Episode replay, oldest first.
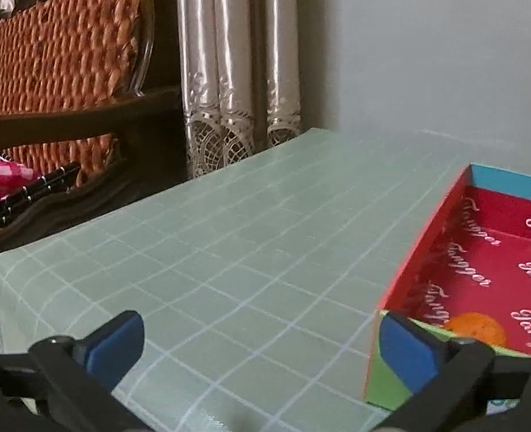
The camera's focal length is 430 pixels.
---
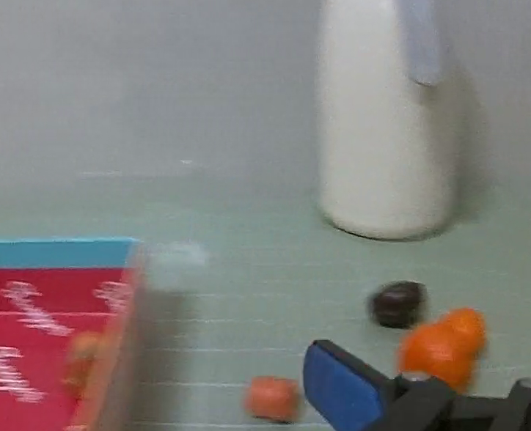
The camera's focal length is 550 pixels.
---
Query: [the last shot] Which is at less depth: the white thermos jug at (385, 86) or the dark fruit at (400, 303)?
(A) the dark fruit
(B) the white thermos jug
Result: A
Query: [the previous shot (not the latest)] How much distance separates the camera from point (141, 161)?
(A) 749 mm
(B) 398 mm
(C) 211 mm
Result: A
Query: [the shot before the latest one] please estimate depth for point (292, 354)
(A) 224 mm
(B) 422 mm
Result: A
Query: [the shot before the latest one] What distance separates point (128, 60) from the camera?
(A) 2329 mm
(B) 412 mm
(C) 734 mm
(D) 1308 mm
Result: C
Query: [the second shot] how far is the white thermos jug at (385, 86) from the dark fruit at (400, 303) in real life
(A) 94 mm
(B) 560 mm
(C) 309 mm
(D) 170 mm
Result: D
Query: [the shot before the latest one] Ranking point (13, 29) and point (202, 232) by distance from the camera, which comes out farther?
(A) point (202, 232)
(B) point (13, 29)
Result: B
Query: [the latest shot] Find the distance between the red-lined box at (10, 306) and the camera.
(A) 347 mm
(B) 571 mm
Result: A
